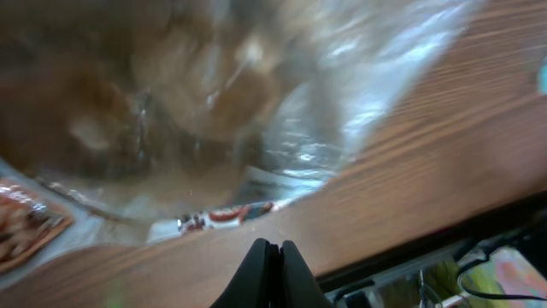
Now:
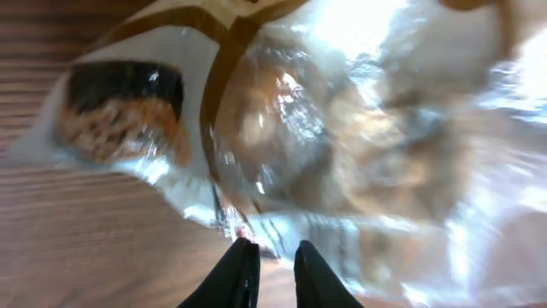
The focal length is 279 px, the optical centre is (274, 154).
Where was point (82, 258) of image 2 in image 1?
out of view
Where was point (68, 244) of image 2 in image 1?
out of view
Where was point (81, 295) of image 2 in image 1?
out of view
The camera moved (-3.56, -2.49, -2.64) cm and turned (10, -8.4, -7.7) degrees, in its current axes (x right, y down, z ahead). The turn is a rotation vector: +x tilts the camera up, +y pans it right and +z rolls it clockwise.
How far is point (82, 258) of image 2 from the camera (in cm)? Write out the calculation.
In image 1: out of view, so can't triangulate
Depth ~ 13.6 cm
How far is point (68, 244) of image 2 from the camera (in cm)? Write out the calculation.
In image 1: out of view, so can't triangulate
Depth ~ 12.9 cm
